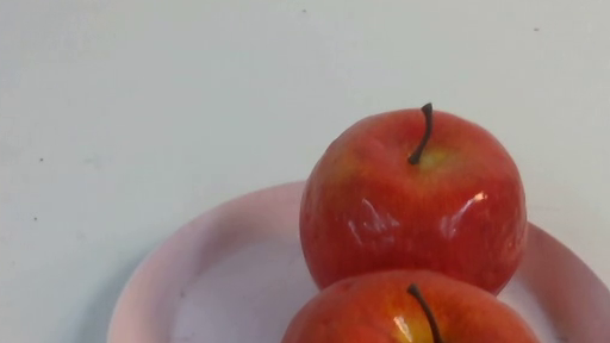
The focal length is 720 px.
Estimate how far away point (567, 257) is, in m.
0.287
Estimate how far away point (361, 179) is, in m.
0.236
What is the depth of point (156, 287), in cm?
29.4
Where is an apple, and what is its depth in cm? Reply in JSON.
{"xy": [414, 188], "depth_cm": 22.7}
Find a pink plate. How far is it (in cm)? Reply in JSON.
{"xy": [204, 312], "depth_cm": 29.8}
